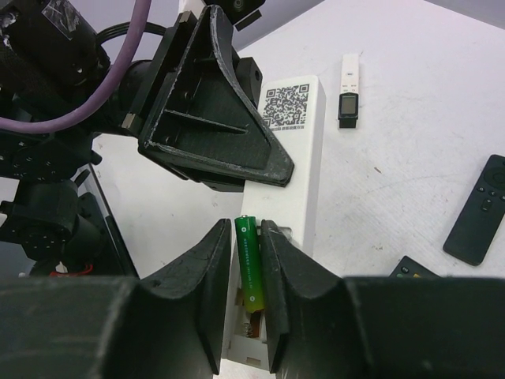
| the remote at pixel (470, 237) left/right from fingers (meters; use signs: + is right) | 0.247 |
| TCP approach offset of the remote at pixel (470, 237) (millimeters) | 97 |
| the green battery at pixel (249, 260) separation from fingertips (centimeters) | 1.8 |
